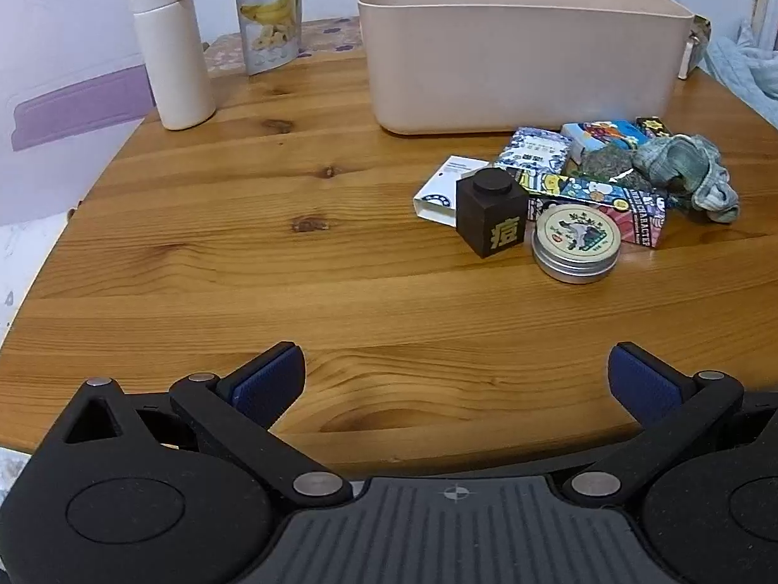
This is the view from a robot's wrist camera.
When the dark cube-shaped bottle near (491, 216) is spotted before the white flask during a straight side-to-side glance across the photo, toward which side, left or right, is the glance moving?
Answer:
left
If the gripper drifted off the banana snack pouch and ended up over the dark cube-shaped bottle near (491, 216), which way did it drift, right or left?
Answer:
right
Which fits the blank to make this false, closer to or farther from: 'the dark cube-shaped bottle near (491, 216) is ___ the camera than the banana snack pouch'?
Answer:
farther from
